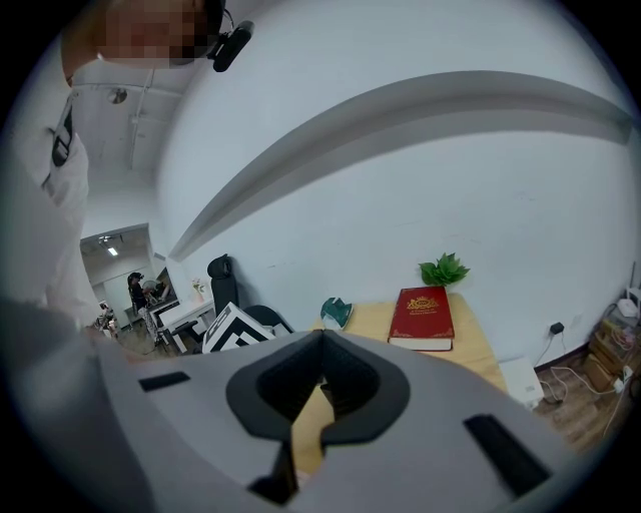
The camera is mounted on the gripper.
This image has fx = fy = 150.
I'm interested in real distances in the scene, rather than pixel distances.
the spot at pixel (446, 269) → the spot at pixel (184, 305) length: 2.471 m
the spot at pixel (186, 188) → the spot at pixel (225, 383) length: 1.601 m
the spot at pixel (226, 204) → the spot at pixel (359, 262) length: 1.006 m
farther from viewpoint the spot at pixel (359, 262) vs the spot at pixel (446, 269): The spot at pixel (359, 262)
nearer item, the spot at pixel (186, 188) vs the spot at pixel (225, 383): The spot at pixel (225, 383)
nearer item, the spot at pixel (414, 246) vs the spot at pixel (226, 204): The spot at pixel (414, 246)
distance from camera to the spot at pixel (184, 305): 1.460 m
